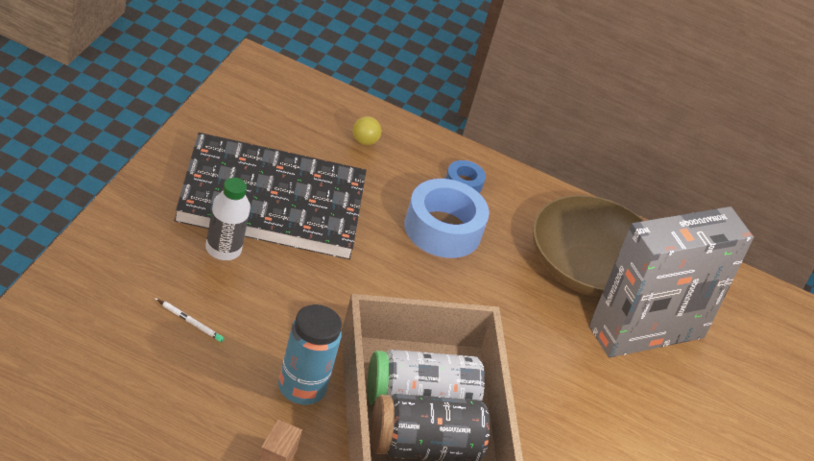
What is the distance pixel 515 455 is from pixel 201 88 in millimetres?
822

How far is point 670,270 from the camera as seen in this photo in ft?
7.363

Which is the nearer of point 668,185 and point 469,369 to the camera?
point 469,369

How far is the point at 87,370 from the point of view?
2132mm

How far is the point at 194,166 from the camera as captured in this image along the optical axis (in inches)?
94.82

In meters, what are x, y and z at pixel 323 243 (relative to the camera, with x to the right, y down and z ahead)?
(-0.115, 0.018, 2.357)

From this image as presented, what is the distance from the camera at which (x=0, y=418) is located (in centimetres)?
205.1

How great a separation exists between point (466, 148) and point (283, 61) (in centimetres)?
32.0

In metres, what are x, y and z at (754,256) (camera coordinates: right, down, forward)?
(0.718, 0.055, 3.508)

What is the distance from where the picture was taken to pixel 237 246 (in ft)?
7.580

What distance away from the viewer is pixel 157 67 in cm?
381.0

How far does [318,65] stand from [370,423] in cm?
188.6

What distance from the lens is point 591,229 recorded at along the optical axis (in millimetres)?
2504

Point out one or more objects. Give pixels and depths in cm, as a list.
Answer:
- book (276, 194): 240.3 cm

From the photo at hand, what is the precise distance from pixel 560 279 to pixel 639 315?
141 mm

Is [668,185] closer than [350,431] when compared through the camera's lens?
No

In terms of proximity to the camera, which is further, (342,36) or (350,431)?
(342,36)

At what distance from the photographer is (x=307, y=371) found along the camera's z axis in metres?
2.114
